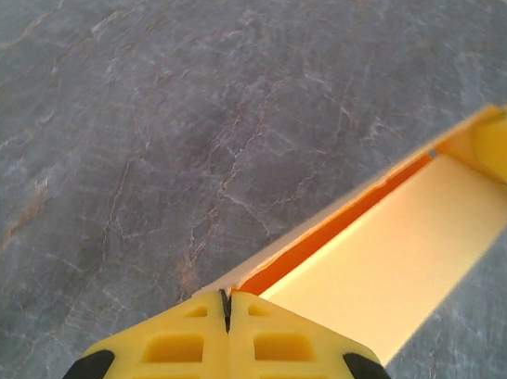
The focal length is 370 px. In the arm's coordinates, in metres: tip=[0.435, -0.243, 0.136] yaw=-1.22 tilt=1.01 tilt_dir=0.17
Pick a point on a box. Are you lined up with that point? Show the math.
Box: at (395, 250)
Where the gripper would land if lowered vertically: (169, 352)
Offset right in the picture ≈ 0.071 m
Offset up in the picture ≈ 0.028 m
Picture right, in the arm's axes = (cos(yaw), sin(yaw)) = (cos(-1.22), sin(-1.22)) = (0.344, -0.939)
Picture up, in the arm's axes = (-sin(yaw), cos(yaw)) = (0.939, 0.344)
Move = offset right × picture right + offset up × picture up = 0.071 × (0.344, -0.939) + 0.028 × (0.939, 0.344) = (0.051, -0.057) m
New position = tip + move = (0.435, -0.243) + (0.051, -0.057) = (0.486, -0.300) m
Distance to move = √(0.051² + (-0.057)²) = 0.076 m
Lined up (within 0.02 m)? 0.076 ≥ 0.02, so no
